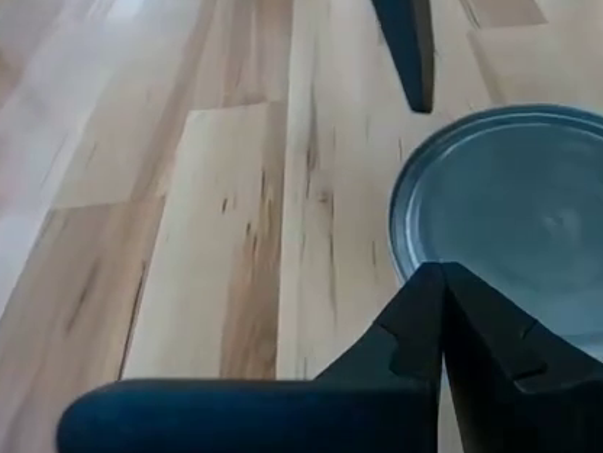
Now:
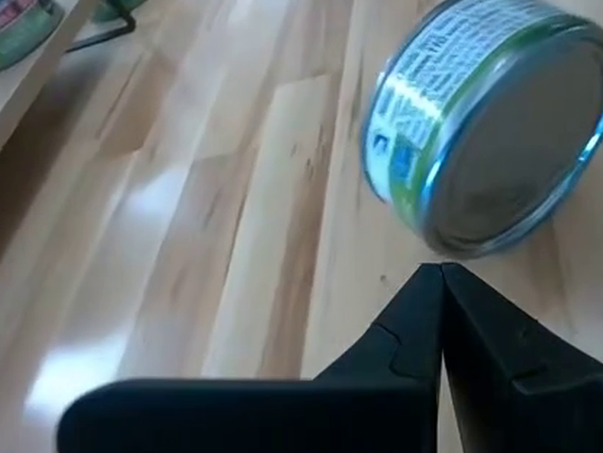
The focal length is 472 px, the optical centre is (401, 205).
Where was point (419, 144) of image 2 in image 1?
moved
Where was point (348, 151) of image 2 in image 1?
[308, 214]
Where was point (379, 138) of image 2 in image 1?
moved
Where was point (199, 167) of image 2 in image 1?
[60, 222]
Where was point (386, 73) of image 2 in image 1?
moved
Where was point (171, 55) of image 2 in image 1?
[12, 48]
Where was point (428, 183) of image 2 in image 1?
moved
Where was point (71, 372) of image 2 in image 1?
out of view
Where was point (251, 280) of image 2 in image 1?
hidden
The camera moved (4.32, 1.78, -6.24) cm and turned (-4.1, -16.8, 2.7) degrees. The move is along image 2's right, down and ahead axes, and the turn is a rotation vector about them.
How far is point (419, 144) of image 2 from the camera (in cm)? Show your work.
In image 1: it moved, so can't triangulate
Depth by eye ≈ 12.6 cm
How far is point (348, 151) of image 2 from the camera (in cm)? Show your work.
In image 1: (308, 214)
Lens distortion: small
With the camera's turn undone = (308, 214) rotated by (4.1, 16.8, -2.7) degrees = (447, 181)
Disparity in x = 447 − 348 = 99 px
Pixels from centre = 447 − 401 = 46 px
Depth = (focal length × move right − pixels from centre × move ahead) ÷ disparity = (472 × 4.32 − 46 × (-6.24)) ÷ 99 = (2039.04 − (-287.04)) ÷ 99 = 2326.08 ÷ 99 = 23.5 cm
